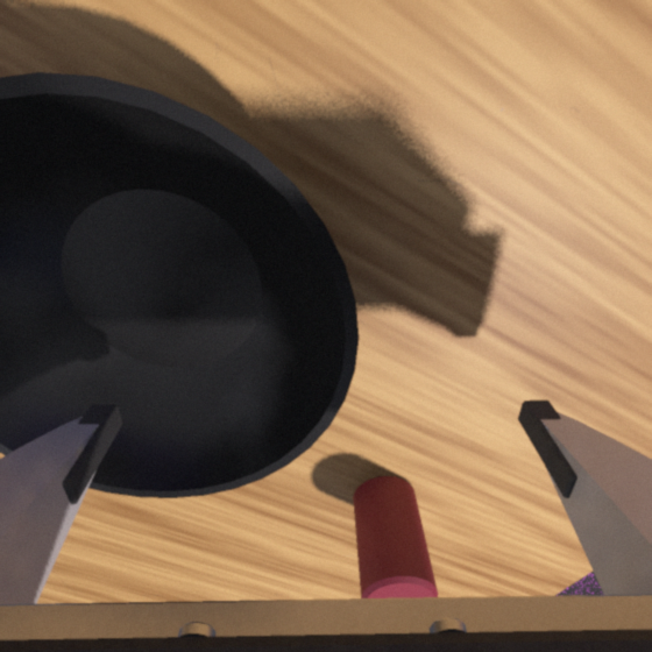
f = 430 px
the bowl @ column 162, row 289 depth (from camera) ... 12.1 centimeters
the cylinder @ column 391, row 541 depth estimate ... 14.3 centimeters
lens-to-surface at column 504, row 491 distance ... 17.4 centimeters
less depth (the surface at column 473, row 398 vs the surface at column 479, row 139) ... the surface at column 479, row 139
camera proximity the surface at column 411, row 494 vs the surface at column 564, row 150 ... the surface at column 564, row 150
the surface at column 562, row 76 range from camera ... 9.9 centimeters
